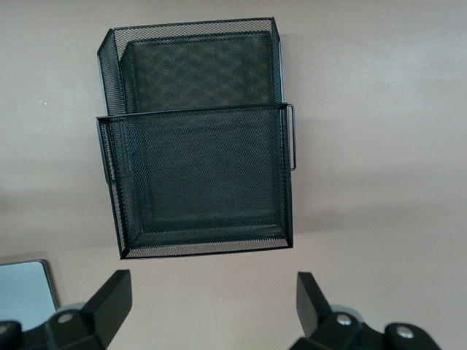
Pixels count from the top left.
Query: Gripper needs to go left or right to reach the basket at (197,175)?
Result: left
Query: Along the line the hand is pointing, how far ahead of the fingertips does the basket at (197,175) lie (inches)? No need to be exact. Leave out the unit.
Result: 14
